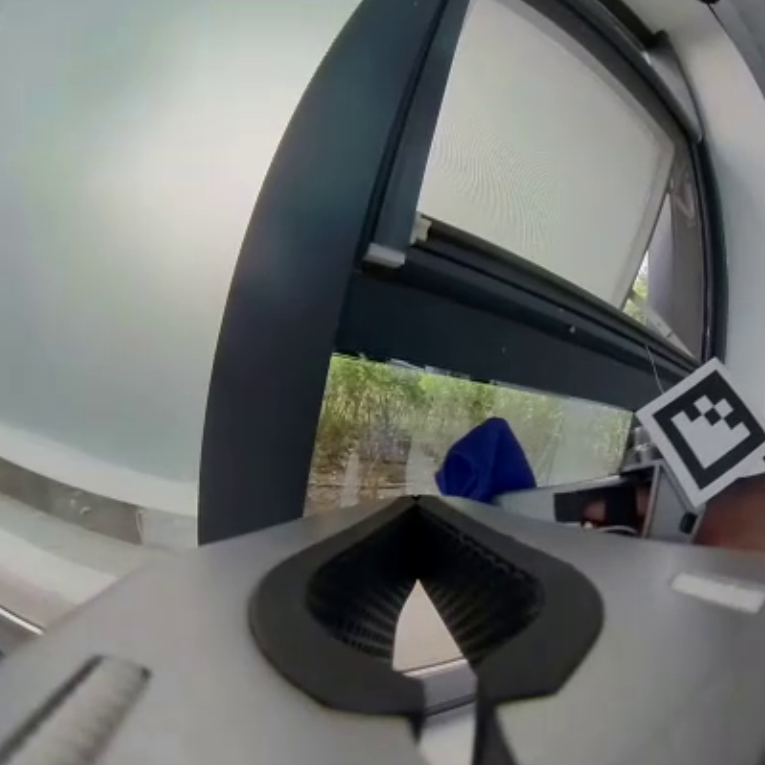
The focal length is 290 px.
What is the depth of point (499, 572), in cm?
6.6
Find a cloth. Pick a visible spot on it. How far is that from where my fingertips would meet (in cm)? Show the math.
Where the fingertips would meet: at (439, 495), depth ≈ 11.0 cm
Cloth: at (482, 461), depth ≈ 20.8 cm
Ahead = object depth − fingertip depth = 20.8 − 11.0 = 9.8 cm
Right of the fingertips ≈ 3.9 cm
Down from the fingertips ≈ 2.1 cm
Straight-line distance = √(ahead² + right² + down²) = √(9.8² + 3.9² + 2.1²) = 10.8 cm
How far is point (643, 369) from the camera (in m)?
0.42
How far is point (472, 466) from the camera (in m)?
0.21
